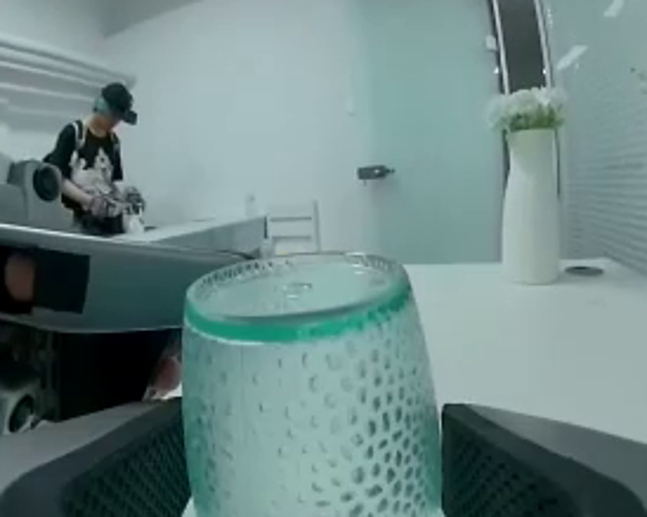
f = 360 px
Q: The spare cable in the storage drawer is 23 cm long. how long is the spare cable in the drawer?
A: 23 cm
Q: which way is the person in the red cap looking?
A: down, but the cap is black, not red
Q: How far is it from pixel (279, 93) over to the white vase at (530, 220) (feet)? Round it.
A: 7 feet
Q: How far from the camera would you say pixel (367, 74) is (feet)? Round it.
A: 7 feet
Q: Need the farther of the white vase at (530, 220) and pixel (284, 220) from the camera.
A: pixel (284, 220)
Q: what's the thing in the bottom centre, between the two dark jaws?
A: a textured clear glass
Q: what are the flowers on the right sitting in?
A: The flowers are in a tall white vase.
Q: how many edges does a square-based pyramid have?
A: 8 edges
